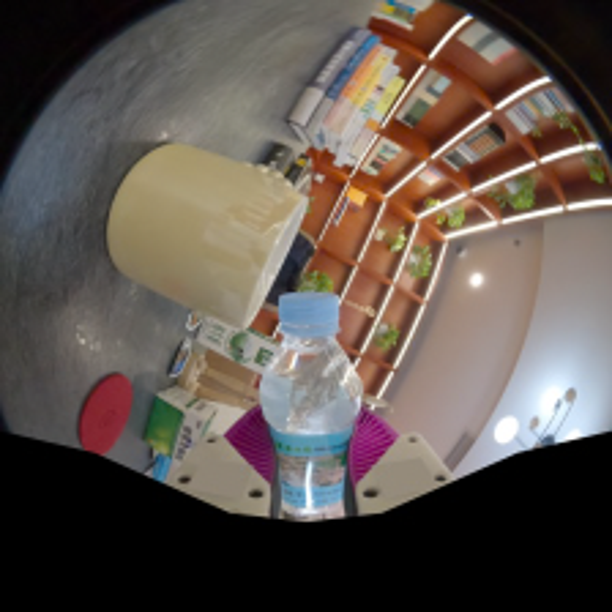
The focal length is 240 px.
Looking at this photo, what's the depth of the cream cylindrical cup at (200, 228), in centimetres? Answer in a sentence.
The cream cylindrical cup at (200, 228) sits 8.3 centimetres from the camera.
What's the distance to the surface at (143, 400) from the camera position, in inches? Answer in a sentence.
The depth of the surface at (143, 400) is 8.0 inches.
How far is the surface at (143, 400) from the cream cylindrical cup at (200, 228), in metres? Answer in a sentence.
The cream cylindrical cup at (200, 228) lies at a distance from the surface at (143, 400) of about 0.232 metres.
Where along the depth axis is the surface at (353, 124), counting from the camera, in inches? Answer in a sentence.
The range from the camera to the surface at (353, 124) is 10.8 inches.
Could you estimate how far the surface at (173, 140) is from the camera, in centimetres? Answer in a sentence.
From where the picture was taken, the surface at (173, 140) is about 9.2 centimetres away.
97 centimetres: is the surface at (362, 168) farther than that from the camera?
yes
